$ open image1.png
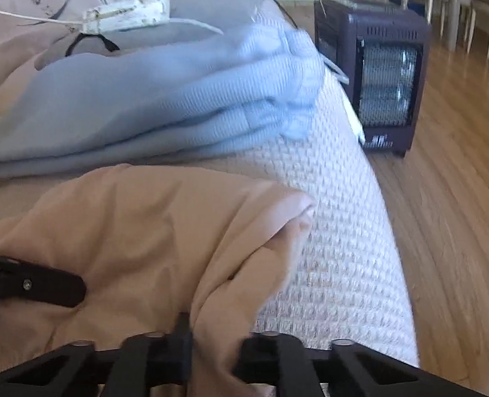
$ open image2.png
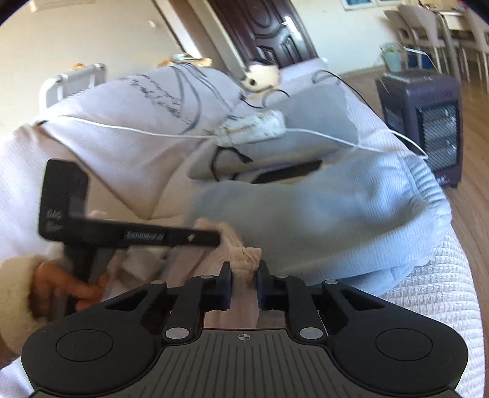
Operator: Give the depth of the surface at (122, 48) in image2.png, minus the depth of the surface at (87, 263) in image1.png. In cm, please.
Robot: 81.1
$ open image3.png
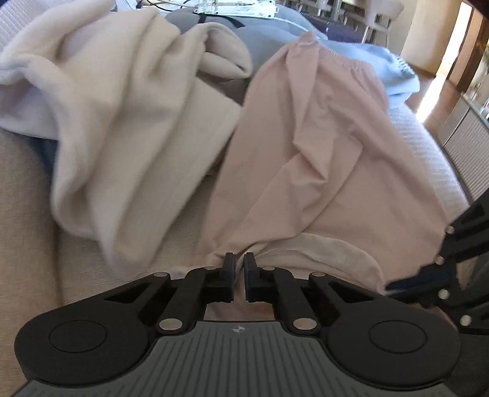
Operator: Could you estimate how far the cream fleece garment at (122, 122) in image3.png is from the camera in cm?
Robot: 12.9
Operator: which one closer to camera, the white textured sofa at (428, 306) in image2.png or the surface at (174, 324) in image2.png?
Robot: surface at (174, 324) in image2.png
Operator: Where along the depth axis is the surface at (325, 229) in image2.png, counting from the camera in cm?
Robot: 19.3
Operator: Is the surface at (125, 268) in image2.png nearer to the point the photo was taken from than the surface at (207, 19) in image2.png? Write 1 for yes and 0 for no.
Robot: 1
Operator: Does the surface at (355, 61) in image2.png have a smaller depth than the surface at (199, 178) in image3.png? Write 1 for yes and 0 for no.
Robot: 0
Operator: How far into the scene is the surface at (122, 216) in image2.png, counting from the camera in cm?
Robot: 51.4
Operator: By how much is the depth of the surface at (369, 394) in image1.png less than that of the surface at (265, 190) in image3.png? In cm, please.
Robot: 13.7
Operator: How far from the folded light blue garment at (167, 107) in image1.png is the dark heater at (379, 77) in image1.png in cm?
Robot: 70.7
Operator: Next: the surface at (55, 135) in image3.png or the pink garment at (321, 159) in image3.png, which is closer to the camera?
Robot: surface at (55, 135) in image3.png
